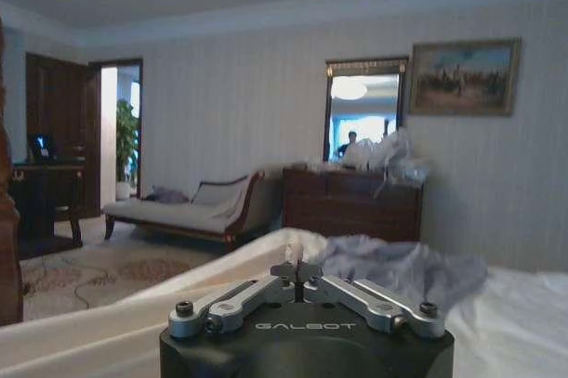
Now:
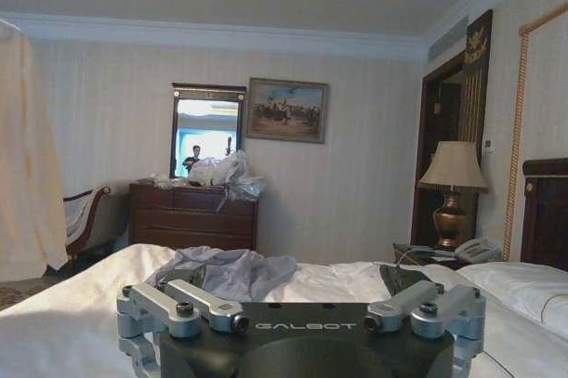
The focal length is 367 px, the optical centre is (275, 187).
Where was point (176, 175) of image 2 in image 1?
[329, 159]
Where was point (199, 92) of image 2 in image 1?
[354, 67]
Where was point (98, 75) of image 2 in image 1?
[254, 62]
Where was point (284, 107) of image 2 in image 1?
[456, 75]
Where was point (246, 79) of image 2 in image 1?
[409, 46]
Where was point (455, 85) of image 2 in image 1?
out of view
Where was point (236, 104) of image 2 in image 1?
[396, 78]
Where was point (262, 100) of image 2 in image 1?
[428, 70]
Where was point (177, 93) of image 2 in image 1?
[330, 71]
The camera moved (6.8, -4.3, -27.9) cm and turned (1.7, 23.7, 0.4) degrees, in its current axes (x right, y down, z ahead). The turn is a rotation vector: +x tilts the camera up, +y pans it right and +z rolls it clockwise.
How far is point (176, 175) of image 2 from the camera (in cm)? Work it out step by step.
Same point in image 1: (329, 159)
Lens distortion: small
With the camera's turn undone = (329, 159) rotated by (-1.7, -23.7, -0.4) degrees = (174, 170)
Shift in y = 170 - 175 = -5 px, too small to triangulate
Depth ~ 366.8 cm
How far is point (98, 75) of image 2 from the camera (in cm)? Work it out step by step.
Same point in image 1: (254, 62)
Lens distortion: small
With the camera's turn undone = (254, 62) rotated by (-1.7, -23.7, -0.4) degrees = (88, 61)
Shift in y = 61 - 75 = -14 px
Pixels from centre = 61 - 187 = -126 px
Depth = (focal length * move down - pixels from centre * move ahead) / shift = (367 * (-4.3) - (-126) * (-27.9)) / (-14) = (-1578.1 - 3515.4) / (-14) = -5093.5 / (-14) = 363.8 cm
